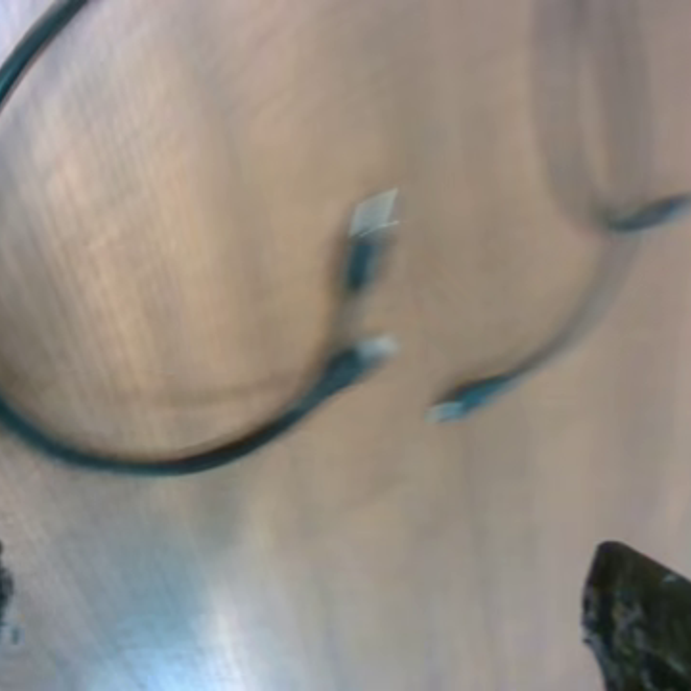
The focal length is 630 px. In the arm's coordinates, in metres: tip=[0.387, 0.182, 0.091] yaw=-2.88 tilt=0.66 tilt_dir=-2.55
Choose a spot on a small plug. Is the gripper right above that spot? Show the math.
Small plug: at (475, 394)
Spot straight below the gripper: (85, 391)
Error right in the image: about 0.176 m
Error up in the image: about -0.035 m
Image right, in the arm's axes = (cos(yaw), sin(yaw)) = (cos(-2.88), sin(-2.88)) = (-0.966, -0.259)
Image up, in the arm's axes = (-sin(yaw), cos(yaw)) = (0.259, -0.966)
Move = error right * image right + error up * image up = 0.176 * (-0.966, -0.259) + (-0.035) * (0.259, -0.966) = (-0.179, -0.012) m
Target = tip + move = (0.387, 0.182) + (-0.179, -0.012) = (0.208, 0.170) m
Distance to move = sqrt((-0.179)^2 + (-0.012)^2) = 0.179 m
Lined up (within 0.02 m)? 0.179 >= 0.02, so no
